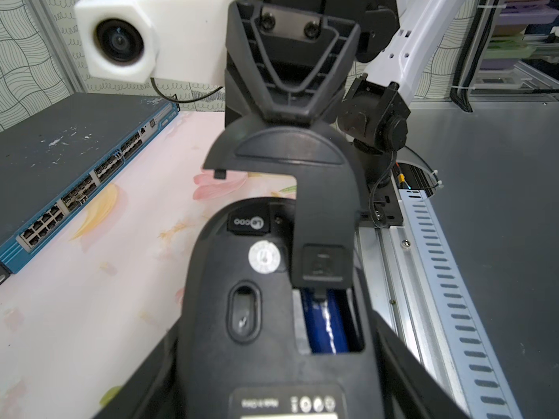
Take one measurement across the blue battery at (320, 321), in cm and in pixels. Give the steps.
Real span ≈ 1.0 cm
Edge pixels: (305, 325), (341, 317)
Apparent span = √((341 - 305)² + (325 - 317)²) = 37 px
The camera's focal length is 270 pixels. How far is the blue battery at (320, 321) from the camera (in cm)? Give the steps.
Distance = focal length × real span / apparent span = 270 × 1.0 / 37 = 7.3 cm
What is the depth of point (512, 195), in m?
0.403
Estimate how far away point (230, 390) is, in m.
0.060
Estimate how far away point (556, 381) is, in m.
0.232
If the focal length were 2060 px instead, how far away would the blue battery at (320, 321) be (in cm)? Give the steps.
Distance = focal length × real span / apparent span = 2060 × 1.0 / 37 = 55.7 cm
